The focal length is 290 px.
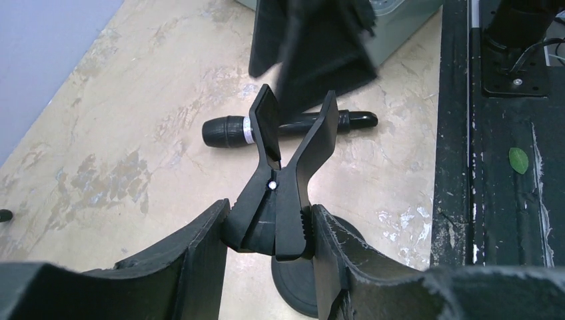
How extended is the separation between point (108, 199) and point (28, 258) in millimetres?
134

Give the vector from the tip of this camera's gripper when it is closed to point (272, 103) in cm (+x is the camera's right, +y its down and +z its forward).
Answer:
(0.0, -5.4, 0.1)

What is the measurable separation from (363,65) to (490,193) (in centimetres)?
23.8

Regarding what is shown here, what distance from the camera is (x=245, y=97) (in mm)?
463

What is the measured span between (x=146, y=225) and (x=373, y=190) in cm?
30.6

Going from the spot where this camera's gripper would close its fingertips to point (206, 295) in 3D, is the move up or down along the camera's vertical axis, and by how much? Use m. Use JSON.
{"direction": "down", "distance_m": 0.021}

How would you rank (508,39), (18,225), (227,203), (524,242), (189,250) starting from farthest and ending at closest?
(18,225)
(508,39)
(524,242)
(227,203)
(189,250)

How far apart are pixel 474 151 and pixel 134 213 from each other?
45.4 centimetres

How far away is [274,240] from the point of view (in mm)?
120

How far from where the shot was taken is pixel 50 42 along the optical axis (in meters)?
0.558

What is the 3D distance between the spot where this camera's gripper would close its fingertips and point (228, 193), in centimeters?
25.2

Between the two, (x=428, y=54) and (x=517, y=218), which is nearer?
(x=517, y=218)

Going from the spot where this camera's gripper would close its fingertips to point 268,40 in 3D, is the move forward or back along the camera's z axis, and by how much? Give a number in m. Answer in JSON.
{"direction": "forward", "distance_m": 0.113}

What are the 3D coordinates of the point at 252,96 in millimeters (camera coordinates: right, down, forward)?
(-53, -104, 460)

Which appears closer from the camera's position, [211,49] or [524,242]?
[524,242]

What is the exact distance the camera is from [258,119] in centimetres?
13.2

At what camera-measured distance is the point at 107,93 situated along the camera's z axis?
0.542m

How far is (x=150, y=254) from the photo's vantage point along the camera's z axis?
8.2 centimetres

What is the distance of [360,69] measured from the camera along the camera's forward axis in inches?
7.58

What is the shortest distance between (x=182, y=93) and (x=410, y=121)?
0.371 metres

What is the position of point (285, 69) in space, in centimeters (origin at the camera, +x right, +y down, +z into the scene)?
(0.0, -5.8, 18.4)

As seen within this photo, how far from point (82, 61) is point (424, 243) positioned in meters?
0.726

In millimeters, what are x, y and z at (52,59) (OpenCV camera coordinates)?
(-465, -202, 566)

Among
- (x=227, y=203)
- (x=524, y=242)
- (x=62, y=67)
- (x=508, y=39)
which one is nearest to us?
(x=227, y=203)

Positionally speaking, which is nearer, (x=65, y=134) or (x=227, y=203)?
(x=227, y=203)

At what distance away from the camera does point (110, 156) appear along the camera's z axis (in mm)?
466

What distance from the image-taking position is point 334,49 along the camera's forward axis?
0.598 feet
